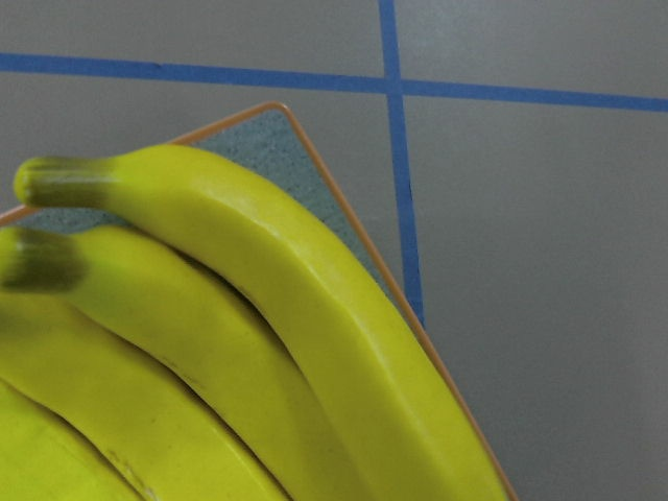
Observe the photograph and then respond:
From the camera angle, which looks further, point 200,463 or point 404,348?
point 200,463

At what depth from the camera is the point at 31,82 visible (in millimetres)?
243

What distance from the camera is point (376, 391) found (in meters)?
0.110

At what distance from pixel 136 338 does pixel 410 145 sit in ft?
0.656

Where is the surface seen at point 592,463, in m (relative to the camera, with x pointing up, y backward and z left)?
(-0.123, -0.280, -0.150)

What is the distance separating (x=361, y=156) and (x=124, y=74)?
134 mm

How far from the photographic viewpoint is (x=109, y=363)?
0.498 ft

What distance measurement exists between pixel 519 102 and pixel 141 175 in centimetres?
26.0

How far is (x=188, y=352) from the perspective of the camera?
14.0 cm

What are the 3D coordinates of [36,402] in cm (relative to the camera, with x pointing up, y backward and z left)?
(-5.1, -16.3, 10.1)

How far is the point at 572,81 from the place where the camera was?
0.326 m

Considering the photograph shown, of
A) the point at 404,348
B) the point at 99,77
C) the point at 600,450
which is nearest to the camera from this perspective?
the point at 404,348

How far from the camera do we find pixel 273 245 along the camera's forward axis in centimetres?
12.1

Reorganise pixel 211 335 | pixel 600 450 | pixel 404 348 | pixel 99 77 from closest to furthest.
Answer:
pixel 404 348 < pixel 211 335 < pixel 99 77 < pixel 600 450

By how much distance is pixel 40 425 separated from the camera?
0.531 feet

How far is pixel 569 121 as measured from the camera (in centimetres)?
32.0

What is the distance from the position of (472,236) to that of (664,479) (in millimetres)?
187

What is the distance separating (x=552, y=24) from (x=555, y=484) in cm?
29.5

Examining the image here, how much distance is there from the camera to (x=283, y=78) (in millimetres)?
277

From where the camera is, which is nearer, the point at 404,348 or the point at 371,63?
the point at 404,348

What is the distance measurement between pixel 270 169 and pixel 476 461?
14.1cm

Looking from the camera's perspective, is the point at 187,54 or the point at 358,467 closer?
the point at 358,467

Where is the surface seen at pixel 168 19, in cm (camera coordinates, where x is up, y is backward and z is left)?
(12.9, -26.7, 9.1)
